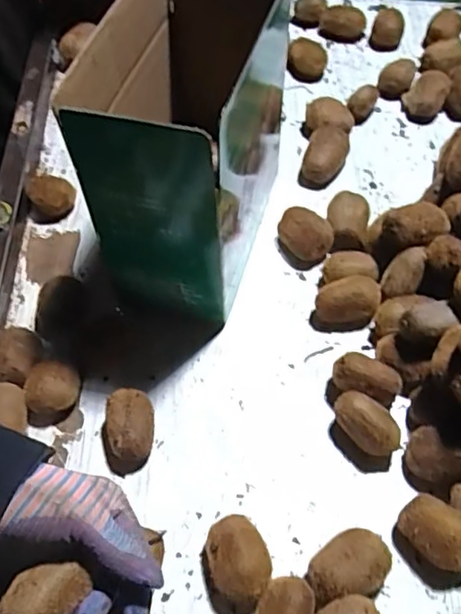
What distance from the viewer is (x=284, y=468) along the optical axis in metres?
0.52

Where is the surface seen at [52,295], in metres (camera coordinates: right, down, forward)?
(-0.189, -0.010, 0.638)

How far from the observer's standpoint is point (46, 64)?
2.835ft

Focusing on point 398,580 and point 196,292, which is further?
point 196,292

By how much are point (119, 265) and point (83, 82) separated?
0.546 ft

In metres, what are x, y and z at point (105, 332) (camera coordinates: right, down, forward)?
(-0.132, 0.030, 0.626)

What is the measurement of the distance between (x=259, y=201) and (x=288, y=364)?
0.687 ft

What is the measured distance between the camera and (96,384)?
58.9 cm

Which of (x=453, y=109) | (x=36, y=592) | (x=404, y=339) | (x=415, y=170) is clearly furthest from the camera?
(x=453, y=109)

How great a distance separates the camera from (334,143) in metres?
0.72

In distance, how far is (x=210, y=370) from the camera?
0.59m

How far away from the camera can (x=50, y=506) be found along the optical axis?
0.35m

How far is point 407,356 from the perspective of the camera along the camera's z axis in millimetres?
537

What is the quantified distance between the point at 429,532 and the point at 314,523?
0.10 meters

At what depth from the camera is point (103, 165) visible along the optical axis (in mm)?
480

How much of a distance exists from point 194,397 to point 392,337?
0.20 meters

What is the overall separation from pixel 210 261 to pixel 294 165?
0.921ft

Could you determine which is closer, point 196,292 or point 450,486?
point 450,486

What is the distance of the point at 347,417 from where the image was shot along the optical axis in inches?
20.07

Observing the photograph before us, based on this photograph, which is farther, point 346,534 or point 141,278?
point 141,278

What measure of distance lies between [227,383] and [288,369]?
6.3 cm

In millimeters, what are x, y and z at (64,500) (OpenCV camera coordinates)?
(-102, 120, 352)

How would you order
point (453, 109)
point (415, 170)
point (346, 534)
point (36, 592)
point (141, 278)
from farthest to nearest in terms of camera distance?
point (453, 109) → point (415, 170) → point (141, 278) → point (346, 534) → point (36, 592)
